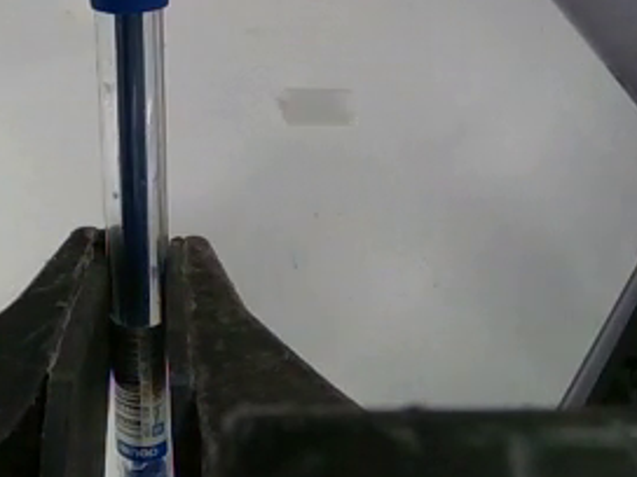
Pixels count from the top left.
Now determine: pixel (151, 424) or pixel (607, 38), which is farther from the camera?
pixel (607, 38)
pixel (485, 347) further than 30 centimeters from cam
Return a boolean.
true
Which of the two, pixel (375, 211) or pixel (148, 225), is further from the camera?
pixel (375, 211)
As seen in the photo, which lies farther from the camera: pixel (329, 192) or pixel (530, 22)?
pixel (530, 22)
